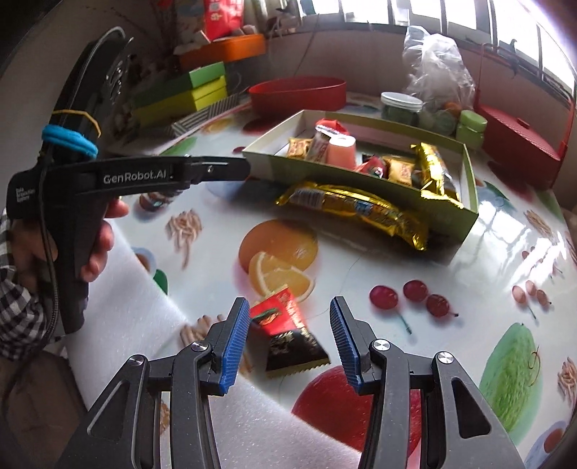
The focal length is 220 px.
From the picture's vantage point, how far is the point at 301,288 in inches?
6.12

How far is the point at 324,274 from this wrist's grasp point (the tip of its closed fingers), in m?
0.043

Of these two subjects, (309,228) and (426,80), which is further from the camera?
(426,80)

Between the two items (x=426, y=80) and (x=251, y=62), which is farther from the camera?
(x=251, y=62)

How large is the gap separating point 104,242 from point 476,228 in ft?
1.044

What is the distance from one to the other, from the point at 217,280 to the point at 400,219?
15.2cm

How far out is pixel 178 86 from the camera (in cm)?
39.0

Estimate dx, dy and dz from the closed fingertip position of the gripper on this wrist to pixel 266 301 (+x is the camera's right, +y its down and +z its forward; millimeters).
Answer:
(-15, 1, 16)

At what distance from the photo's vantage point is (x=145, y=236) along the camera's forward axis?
0.221 metres

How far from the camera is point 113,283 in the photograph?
0.181m

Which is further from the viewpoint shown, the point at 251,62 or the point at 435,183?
the point at 251,62

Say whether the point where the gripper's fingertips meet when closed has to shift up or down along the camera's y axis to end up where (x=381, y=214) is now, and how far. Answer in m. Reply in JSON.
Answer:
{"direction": "up", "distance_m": 0.061}

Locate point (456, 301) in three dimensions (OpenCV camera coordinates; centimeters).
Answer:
(12.4, 4.1, 12.6)

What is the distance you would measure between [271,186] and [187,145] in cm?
25.5

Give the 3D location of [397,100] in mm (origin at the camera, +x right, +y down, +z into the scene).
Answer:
(164, -218, 250)

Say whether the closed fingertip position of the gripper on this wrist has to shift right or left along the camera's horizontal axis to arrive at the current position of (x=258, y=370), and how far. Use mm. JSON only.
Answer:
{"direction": "left", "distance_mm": 20}

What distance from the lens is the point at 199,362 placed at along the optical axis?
2.69 inches

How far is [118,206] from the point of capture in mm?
130

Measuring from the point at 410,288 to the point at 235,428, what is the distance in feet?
0.487

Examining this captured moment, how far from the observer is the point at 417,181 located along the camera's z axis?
0.609ft

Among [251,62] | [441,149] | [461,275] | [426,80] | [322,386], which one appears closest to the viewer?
[322,386]

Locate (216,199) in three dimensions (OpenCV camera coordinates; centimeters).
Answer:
(-8.0, -5.2, 23.7)

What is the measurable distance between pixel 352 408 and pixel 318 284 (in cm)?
8.8

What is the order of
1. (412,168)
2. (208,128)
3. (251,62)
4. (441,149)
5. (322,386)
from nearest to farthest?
(322,386) → (412,168) → (441,149) → (208,128) → (251,62)

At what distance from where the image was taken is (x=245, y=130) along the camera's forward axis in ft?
1.181

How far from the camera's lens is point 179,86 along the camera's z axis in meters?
0.388

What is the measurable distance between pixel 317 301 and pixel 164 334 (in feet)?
0.391
